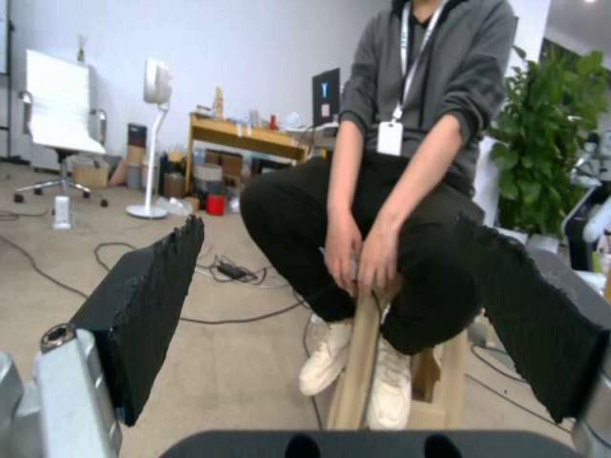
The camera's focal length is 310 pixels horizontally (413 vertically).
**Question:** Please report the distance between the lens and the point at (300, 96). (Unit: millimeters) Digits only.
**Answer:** 4538

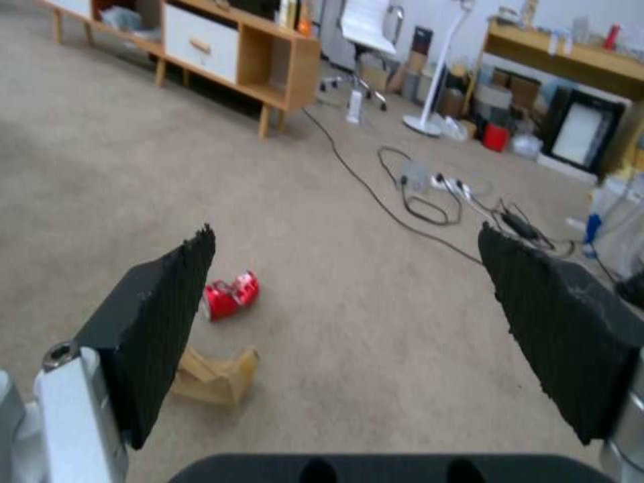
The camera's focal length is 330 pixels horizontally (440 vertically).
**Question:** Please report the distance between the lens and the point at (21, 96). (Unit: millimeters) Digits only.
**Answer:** 1290

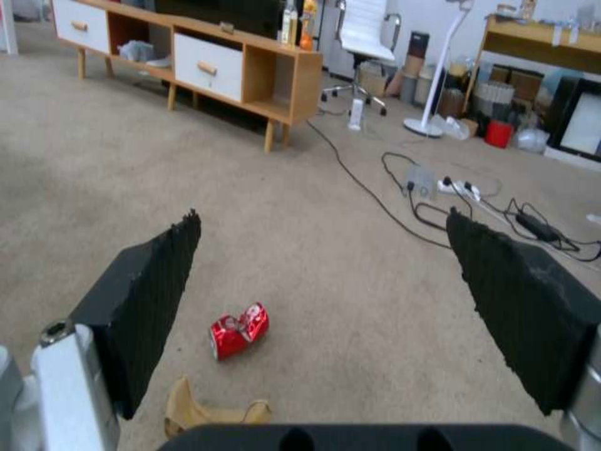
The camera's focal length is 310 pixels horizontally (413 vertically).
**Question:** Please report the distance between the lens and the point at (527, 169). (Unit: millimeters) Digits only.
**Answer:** 2186

